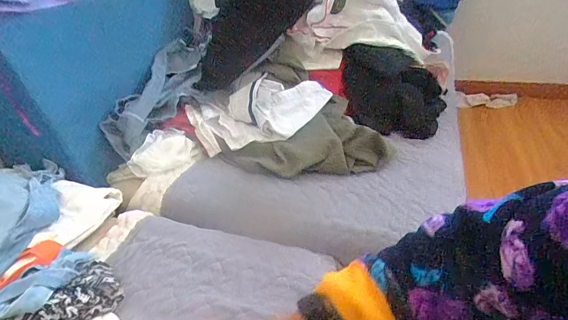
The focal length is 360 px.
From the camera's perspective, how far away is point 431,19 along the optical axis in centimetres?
130.8

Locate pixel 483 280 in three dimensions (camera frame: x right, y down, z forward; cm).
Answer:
(15.2, 9.2, 27.2)

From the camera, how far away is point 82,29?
0.706m

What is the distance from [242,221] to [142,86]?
409mm

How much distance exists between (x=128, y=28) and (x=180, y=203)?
46.1 centimetres

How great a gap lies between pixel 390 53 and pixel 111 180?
0.684 metres

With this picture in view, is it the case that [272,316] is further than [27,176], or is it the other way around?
[27,176]

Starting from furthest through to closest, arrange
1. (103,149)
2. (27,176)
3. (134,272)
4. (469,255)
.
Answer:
(103,149) → (27,176) → (134,272) → (469,255)

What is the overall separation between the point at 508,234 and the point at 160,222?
1.667 feet

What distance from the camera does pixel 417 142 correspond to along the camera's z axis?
29.37 inches

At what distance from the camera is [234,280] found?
490mm

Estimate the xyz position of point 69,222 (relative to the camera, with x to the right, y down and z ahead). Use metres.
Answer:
(-0.344, 0.101, 0.571)

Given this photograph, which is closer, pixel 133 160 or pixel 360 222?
pixel 360 222

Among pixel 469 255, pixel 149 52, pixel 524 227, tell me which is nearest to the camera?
pixel 524 227

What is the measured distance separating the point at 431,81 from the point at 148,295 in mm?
775

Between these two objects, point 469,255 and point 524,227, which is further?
point 469,255

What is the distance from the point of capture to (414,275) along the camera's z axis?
0.295 m

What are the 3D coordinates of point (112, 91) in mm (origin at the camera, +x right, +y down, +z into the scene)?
(-356, -142, 738)

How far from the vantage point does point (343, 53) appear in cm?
87.2

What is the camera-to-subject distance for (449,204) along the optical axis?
56.9cm

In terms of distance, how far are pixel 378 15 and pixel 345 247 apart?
584mm

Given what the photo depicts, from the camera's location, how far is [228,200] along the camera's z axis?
0.633 meters

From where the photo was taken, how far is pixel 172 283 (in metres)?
0.490
